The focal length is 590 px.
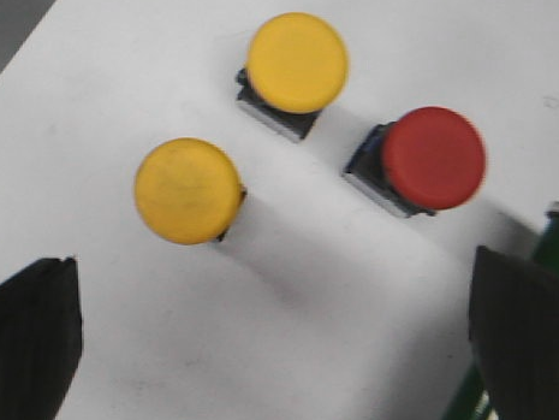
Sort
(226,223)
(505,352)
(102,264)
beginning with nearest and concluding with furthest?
(505,352), (226,223), (102,264)

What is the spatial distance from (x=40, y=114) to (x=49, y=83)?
0.051ft

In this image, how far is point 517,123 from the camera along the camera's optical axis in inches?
11.61

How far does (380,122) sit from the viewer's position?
0.948 ft

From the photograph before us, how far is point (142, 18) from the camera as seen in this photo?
0.282m

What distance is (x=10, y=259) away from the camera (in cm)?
27.3

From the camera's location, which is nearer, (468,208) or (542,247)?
(542,247)

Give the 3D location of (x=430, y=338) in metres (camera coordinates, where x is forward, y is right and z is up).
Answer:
(0.286, 0.071, -0.060)

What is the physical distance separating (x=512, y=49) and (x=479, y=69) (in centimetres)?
2.1

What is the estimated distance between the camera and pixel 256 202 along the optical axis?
28.3 centimetres

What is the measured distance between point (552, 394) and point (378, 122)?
213 mm

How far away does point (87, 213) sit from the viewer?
0.907ft

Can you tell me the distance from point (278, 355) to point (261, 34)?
149 millimetres

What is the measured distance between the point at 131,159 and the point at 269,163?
0.066 metres

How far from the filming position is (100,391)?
0.900 feet

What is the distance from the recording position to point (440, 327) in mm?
287

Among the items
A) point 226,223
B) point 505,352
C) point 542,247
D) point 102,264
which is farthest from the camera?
point 102,264

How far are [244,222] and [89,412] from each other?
0.109 meters

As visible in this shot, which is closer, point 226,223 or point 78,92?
point 226,223

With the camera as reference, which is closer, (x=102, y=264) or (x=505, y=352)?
(x=505, y=352)

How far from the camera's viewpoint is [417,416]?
0.284 m

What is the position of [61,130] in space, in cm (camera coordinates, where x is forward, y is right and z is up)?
(27.7, -10.3, 3.8)

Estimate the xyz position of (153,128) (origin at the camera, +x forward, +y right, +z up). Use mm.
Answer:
(280, -61, 39)
